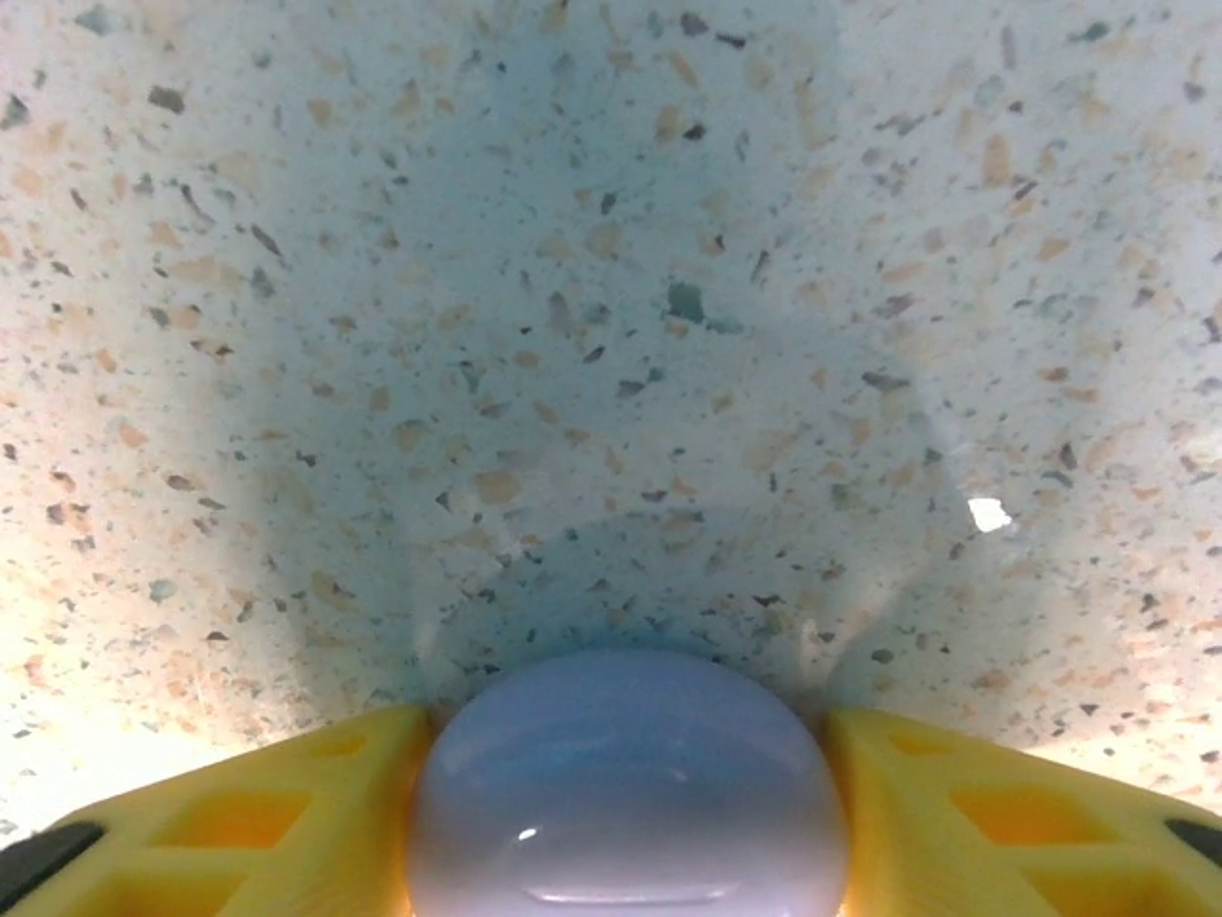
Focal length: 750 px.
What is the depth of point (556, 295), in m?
0.070
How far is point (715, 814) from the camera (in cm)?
7.0
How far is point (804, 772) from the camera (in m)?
0.075
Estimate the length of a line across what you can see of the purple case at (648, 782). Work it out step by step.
True size ≈ 4.3 cm
Endpoints: (419, 782), (833, 782)
Apparent size = 833 - 419 = 414 px
